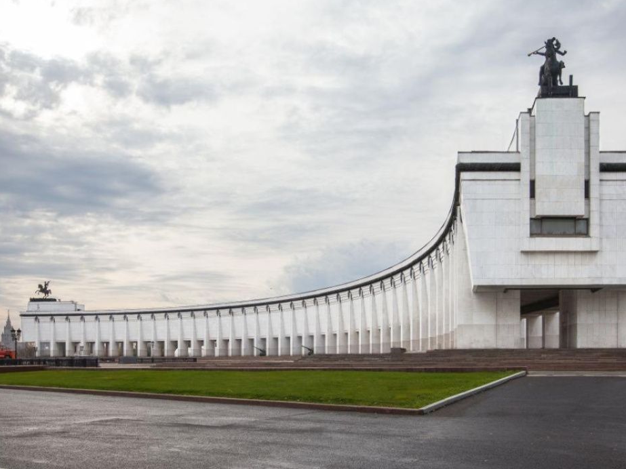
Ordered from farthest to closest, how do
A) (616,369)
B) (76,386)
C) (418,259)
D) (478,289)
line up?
(418,259)
(478,289)
(616,369)
(76,386)

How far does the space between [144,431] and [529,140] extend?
125ft

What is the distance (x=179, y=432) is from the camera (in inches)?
591

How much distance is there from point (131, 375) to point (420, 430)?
23.6m

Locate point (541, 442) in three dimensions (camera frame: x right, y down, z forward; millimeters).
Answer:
(3818, 3484, 12906)

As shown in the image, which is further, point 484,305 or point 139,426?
point 484,305

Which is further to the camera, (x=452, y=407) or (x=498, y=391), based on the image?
(x=498, y=391)

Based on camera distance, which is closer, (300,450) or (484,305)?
(300,450)

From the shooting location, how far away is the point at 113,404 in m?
21.6

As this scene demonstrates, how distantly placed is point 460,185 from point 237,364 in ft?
60.4

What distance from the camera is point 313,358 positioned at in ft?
173

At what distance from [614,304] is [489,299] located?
8204mm

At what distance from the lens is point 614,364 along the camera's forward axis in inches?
1355

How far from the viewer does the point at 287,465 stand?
36.6ft

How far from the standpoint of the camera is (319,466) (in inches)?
434

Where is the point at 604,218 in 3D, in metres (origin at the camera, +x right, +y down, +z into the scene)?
(18.09, -0.99, 47.80)

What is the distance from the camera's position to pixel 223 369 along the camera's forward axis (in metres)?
40.1

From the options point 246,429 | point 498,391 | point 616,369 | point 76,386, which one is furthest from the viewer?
point 616,369

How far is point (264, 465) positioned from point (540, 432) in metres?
5.76

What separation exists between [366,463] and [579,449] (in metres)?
3.56

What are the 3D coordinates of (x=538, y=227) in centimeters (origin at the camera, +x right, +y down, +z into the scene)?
(1397, -44, 4794)

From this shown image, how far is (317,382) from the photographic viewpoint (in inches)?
1048

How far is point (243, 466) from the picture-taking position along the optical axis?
1110cm
